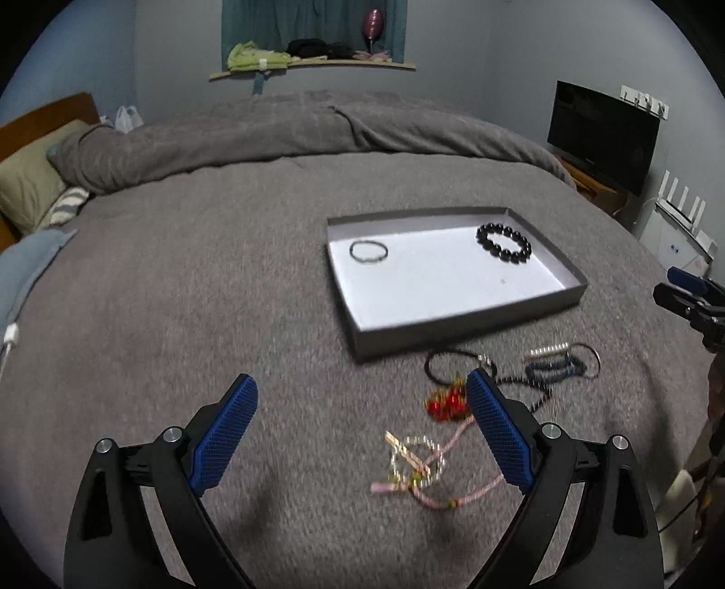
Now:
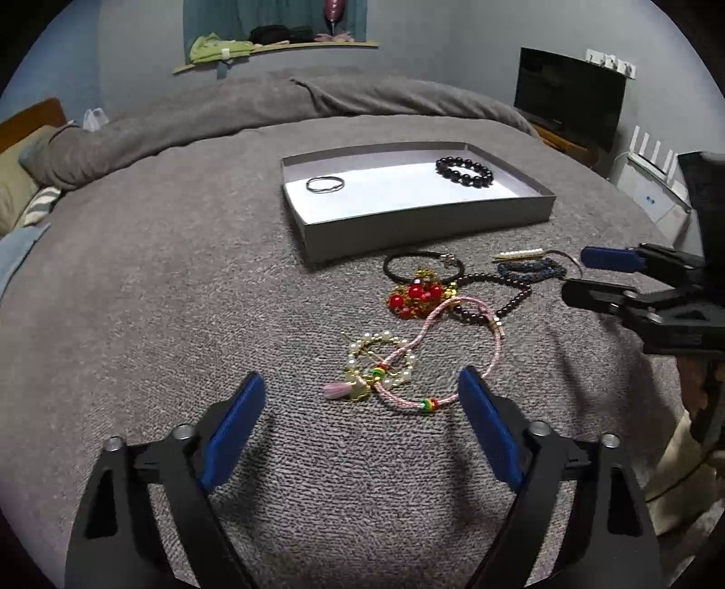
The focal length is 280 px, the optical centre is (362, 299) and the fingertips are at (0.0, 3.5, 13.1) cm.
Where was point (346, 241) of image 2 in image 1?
[393, 341]
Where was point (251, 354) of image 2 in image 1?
[304, 447]
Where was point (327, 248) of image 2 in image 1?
[375, 346]
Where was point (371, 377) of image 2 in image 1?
[409, 479]
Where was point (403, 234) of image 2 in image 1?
[444, 333]
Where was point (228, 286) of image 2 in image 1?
[277, 369]
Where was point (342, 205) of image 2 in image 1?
[387, 285]
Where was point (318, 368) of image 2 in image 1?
[365, 465]
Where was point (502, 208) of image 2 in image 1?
[536, 304]
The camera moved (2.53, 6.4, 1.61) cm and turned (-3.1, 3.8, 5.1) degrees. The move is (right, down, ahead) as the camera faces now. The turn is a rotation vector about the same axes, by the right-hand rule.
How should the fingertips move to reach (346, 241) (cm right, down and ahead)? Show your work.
Match in image 1: (393, 341)
Lens distortion: small
With the camera's turn undone = (393, 341) rotated by (3.1, -3.8, -5.1) degrees = (377, 323)
Parallax in y = 323 − 241 = 82 px
Pixels from centre = 323 − 299 = 24 px
Depth = (focal length × move down − pixels from centre × move ahead) ÷ parallax = (280 × 6.4 − 24 × 1.61) ÷ 82 = (1792 − 38.64) ÷ 82 = 1753.36 ÷ 82 = 21.4 cm
Right of the camera = (x − centre x) × depth ÷ focal length = (346 − 362) × 21.4 ÷ 280 = -1.2 cm
Down from the camera = (y − centre y) × depth ÷ focal length = (241 − 299) × 21.4 ÷ 280 = -4.4 cm
Offset = (right, down, depth) − fingertips = (-1.2, -4.4, 21.4) − (0.0, 3.5, 13.1) = (-1.2, -7.9, 8.3) cm
Between the fingers? no
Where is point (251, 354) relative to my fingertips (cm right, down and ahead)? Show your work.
Match in image 1: (304, 447)
Lens distortion: too large to triangulate
Depth by eye ≈ 16.0 cm
Right of the camera ≈ -6.9 cm
Down from the camera ≈ 3.4 cm
Offset = (right, down, depth) − fingertips = (-6.9, 3.4, 16.0) − (0.0, 3.5, 13.1) = (-6.9, -0.1, 2.9) cm
Between the fingers? no
